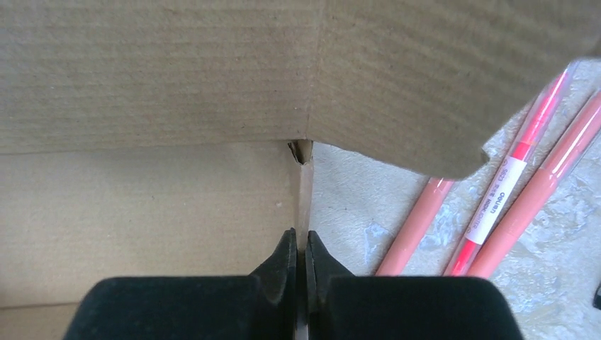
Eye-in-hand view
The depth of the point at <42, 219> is 166mm.
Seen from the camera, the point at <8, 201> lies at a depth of 161mm.
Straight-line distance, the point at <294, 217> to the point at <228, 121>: 92mm.
